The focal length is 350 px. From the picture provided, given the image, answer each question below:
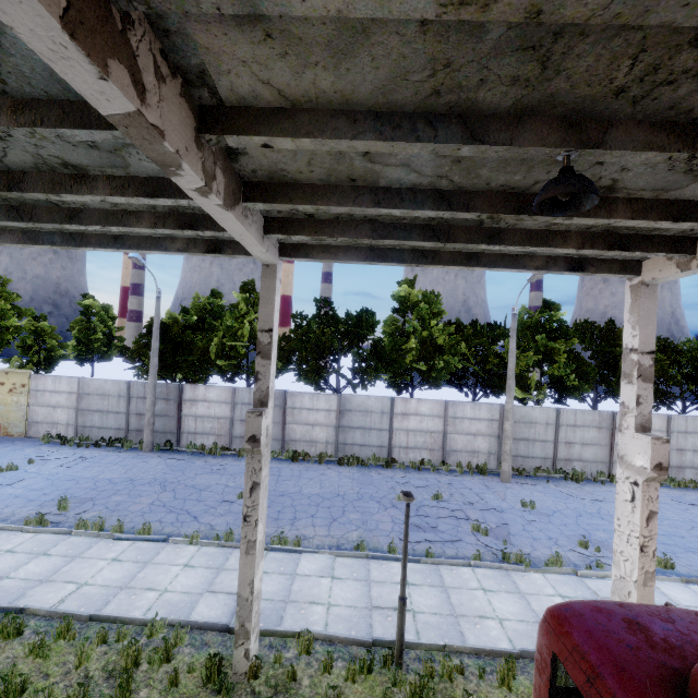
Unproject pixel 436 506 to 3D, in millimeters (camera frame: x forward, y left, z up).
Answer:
(14062, -3538, -6350)

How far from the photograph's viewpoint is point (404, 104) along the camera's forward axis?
3168mm

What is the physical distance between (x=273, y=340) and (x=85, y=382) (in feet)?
63.7

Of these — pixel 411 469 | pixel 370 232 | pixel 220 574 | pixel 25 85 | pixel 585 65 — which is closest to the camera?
pixel 585 65

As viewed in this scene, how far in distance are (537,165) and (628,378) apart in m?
4.86

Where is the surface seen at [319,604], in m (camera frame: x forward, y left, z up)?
(8.30, 0.71, -6.08)

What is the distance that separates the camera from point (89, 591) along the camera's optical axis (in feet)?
27.2

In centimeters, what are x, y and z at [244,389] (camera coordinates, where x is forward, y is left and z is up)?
(2000, 597, -234)

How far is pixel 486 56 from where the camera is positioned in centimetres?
266

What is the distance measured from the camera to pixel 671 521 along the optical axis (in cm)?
1413

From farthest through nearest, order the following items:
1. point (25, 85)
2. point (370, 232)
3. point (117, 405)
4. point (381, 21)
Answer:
point (117, 405), point (370, 232), point (25, 85), point (381, 21)

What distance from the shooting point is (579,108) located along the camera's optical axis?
310 centimetres

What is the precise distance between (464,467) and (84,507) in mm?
17358

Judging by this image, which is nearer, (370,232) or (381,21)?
(381,21)

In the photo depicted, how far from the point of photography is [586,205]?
10.9ft

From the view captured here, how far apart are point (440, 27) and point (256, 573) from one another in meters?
7.89

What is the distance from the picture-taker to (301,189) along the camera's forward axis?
4.55 metres

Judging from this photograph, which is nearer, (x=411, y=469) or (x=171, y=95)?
(x=171, y=95)

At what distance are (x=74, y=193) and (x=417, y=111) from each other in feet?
14.8

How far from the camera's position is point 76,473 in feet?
50.6

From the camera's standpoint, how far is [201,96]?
322 cm

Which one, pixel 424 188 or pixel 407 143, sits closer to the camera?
pixel 407 143

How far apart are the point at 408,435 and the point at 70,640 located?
51.0 ft
